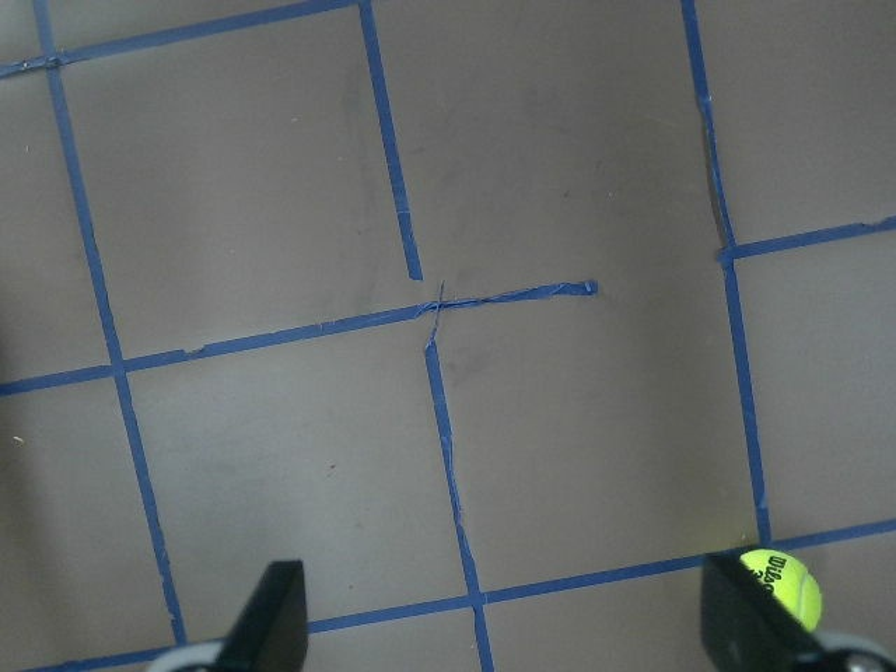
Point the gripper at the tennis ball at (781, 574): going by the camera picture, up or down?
down
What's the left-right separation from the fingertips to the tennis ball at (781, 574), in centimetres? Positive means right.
+22.9
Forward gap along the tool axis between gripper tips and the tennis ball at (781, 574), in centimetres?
30.6
